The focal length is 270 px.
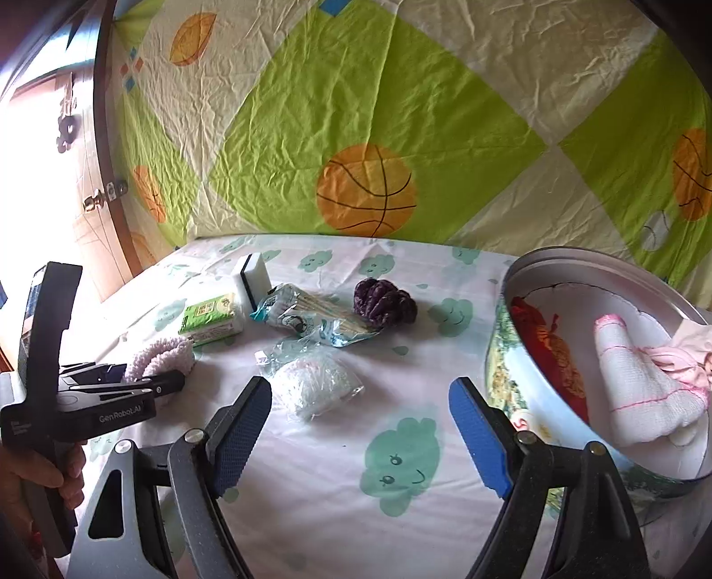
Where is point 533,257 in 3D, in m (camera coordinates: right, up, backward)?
(0.160, 0.045, -0.212)

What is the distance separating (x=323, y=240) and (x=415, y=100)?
25.9cm

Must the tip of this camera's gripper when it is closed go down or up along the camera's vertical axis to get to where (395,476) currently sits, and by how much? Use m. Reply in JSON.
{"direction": "down", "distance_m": 0.062}

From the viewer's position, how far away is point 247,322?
27.0 centimetres

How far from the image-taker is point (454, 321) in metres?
0.248

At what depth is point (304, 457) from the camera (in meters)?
0.151

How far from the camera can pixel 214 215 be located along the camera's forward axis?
47.4 cm

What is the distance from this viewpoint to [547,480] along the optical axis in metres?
0.049

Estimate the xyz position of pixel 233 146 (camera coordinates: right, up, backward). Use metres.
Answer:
(-0.207, 0.264, -0.360)

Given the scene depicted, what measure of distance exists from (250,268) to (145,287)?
0.311m

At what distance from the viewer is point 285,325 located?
9.67 inches

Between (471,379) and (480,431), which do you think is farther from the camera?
(471,379)

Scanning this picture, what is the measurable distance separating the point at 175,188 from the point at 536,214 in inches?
26.48

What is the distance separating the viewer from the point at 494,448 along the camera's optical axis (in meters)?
0.069

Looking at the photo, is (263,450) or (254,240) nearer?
(263,450)

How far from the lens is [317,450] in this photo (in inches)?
6.08

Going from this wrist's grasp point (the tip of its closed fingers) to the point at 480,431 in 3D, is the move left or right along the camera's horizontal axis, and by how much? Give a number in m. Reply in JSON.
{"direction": "right", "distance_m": 0.041}

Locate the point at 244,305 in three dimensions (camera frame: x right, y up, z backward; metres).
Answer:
(-0.116, 0.001, -0.261)

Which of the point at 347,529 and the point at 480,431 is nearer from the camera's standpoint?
the point at 480,431

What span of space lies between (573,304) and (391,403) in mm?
226

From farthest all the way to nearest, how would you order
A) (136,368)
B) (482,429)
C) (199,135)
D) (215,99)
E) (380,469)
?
(199,135)
(215,99)
(136,368)
(380,469)
(482,429)

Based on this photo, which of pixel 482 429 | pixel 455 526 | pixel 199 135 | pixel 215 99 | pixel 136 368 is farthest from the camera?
pixel 199 135

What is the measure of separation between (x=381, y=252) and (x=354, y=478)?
0.306 m

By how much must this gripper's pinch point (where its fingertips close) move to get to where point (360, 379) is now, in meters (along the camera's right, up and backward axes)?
(0.000, -0.019, -0.072)

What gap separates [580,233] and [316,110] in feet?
1.323

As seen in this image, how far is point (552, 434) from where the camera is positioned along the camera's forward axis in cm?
9.6

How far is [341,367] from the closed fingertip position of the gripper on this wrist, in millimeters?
66
